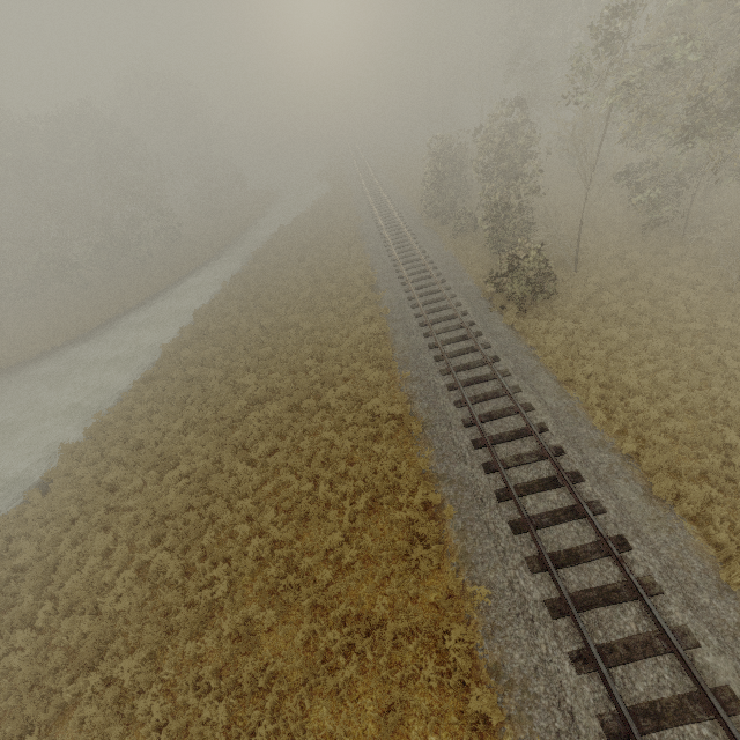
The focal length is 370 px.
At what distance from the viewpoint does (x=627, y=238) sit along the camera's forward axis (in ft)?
71.3

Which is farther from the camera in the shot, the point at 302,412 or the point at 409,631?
the point at 302,412

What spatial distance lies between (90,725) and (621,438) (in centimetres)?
1600

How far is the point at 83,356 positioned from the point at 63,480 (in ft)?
48.0

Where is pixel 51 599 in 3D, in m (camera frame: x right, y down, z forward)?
(-10.67, 7.69, 12.40)

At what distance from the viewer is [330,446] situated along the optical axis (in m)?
14.8

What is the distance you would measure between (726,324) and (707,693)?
13005mm

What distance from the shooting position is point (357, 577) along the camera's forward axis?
10.4 m

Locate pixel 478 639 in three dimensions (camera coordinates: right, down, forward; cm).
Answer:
(252, 630, 863)

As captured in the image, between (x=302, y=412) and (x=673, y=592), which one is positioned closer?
(x=673, y=592)

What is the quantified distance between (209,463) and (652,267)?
75.2ft

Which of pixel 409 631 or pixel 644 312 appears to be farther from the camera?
pixel 644 312

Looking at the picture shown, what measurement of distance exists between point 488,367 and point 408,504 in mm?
6574

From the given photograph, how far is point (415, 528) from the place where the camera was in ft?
36.0

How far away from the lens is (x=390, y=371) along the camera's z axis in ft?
56.4

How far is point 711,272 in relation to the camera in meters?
17.1

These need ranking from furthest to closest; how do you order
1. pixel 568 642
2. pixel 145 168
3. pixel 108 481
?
pixel 145 168
pixel 108 481
pixel 568 642

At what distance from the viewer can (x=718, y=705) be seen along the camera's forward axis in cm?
661

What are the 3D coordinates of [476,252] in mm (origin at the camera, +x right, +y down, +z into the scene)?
(7114, -7806, 24609)

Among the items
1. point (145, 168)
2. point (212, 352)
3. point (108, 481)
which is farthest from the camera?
point (145, 168)
